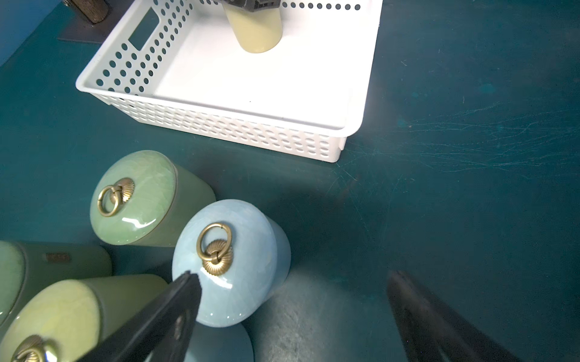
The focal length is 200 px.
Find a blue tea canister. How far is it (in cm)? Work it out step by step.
Pixel: (232, 246)
Edge pixels: (189, 221), (264, 301)
Span in the image = √((264 - 189)² + (301 - 221)²) = 110 px
Real span ≈ 8.2 cm
Distance from the camera = focal length · real span / span in the image = 200 · 8.2 / 110 = 14.9 cm
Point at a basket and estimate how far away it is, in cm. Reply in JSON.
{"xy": [172, 68], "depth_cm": 35.4}
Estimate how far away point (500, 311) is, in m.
0.188
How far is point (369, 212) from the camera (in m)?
0.233
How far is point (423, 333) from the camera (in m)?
0.075
